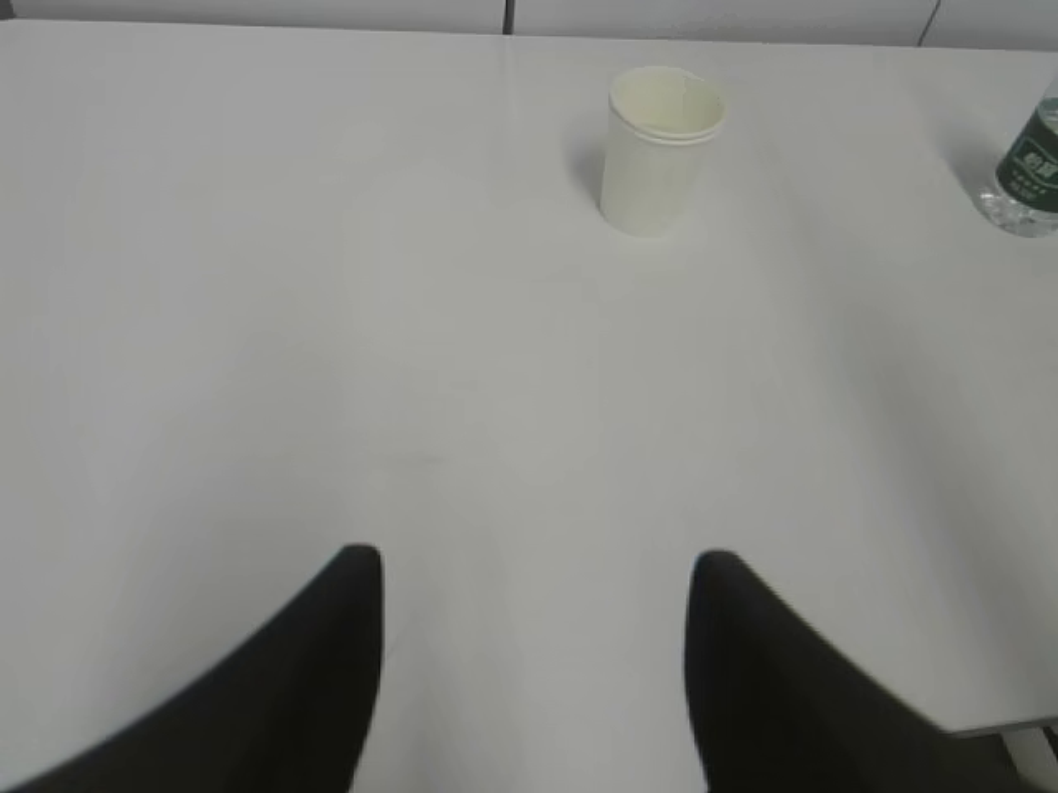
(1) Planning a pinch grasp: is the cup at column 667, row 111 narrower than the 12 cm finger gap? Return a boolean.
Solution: true
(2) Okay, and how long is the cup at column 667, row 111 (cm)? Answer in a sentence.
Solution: The physical length of the cup at column 667, row 111 comes to roughly 10.3 cm.
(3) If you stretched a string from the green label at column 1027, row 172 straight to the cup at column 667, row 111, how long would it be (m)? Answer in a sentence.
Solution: The real-world distance between the green label at column 1027, row 172 and the cup at column 667, row 111 is approximately 0.246 m.
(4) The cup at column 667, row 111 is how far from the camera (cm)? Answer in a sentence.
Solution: Measured from the camera, the cup at column 667, row 111 is 52.0 cm away.
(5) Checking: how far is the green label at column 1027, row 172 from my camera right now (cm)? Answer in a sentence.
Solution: The green label at column 1027, row 172 is at a depth of 54.4 cm.
